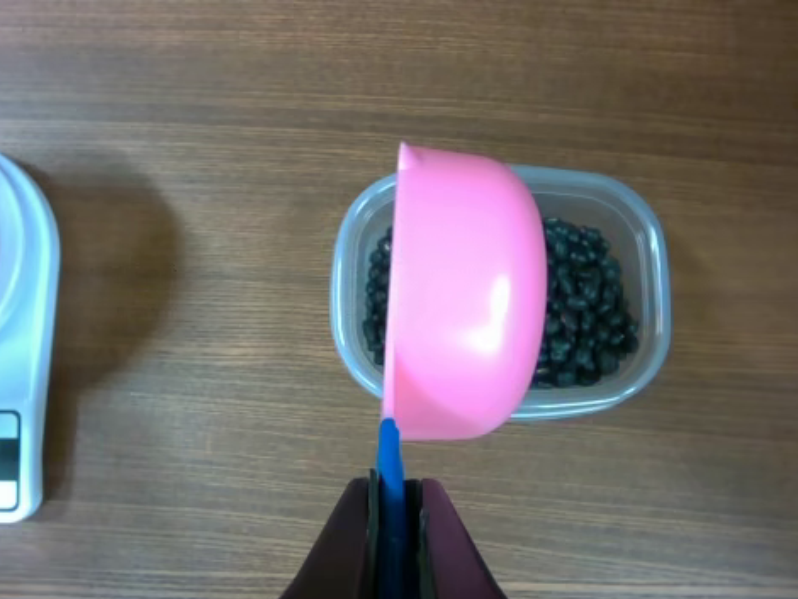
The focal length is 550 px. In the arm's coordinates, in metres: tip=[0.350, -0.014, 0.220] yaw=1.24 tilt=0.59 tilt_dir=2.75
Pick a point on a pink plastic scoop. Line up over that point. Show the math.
Pink plastic scoop: pixel (462, 296)
Where the gripper would land: (381, 426)
Error right in the image ≈ 0.012 m
Error up in the image ≈ 0.038 m
Image right, in the arm's axes = (cos(yaw), sin(yaw)) = (cos(1.24), sin(1.24)) = (0.325, 0.946)
Image up, in the arm's axes = (-sin(yaw), cos(yaw)) = (-0.946, 0.325)
Move = error right × image right + error up × image up = 0.012 × (0.325, 0.946) + 0.038 × (-0.946, 0.325) = (-0.032, 0.024) m
Target = tip + move = (0.350, -0.014) + (-0.032, 0.024) = (0.318, 0.010) m
Distance to move = √((-0.032)² + 0.024²) = 0.040 m
Lined up already (within 0.02 m)? 0.040 ≥ 0.02, so no
